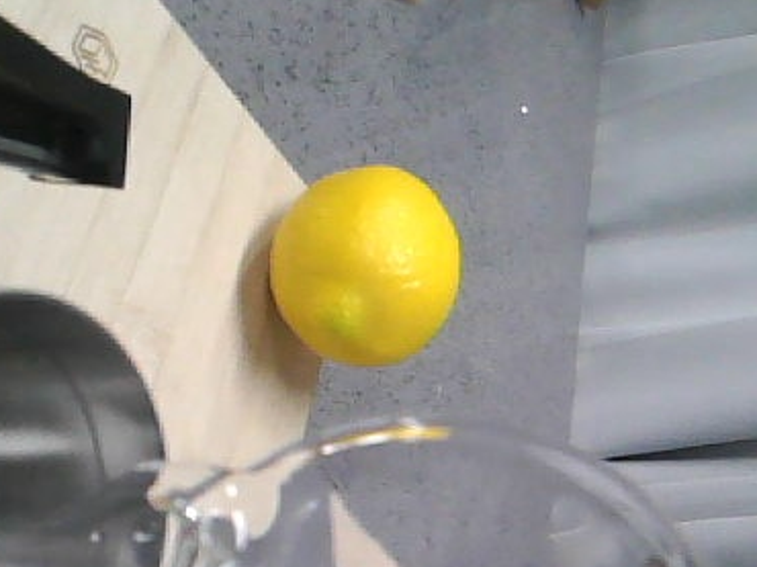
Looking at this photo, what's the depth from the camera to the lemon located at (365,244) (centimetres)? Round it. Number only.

32

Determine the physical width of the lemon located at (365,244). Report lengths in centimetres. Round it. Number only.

6

